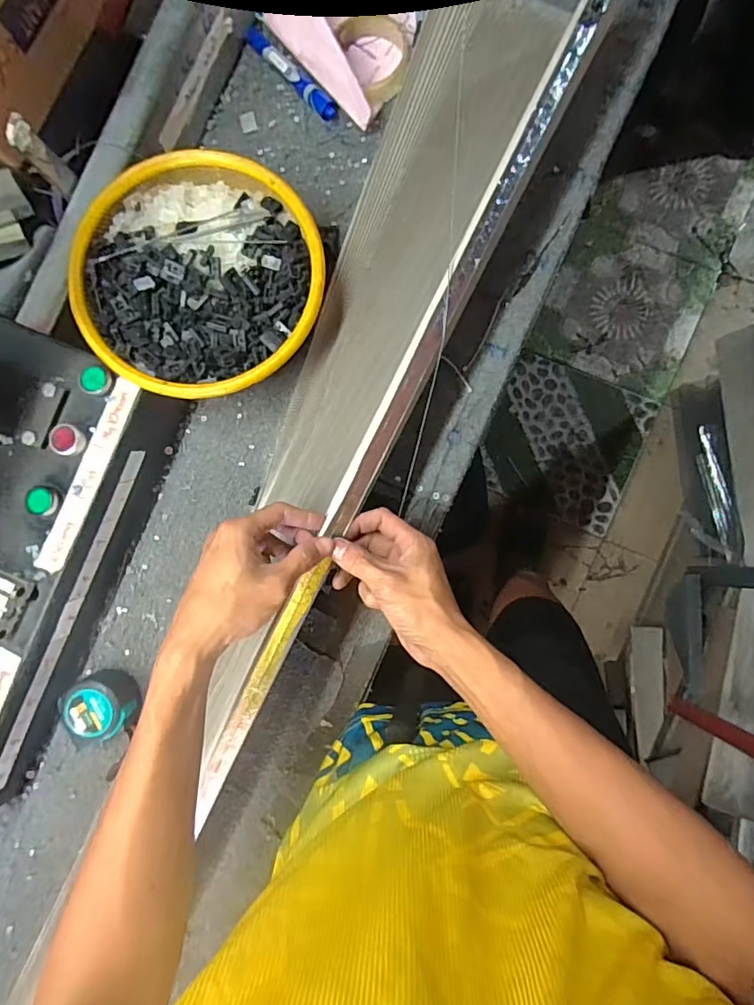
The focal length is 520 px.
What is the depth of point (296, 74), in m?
0.565
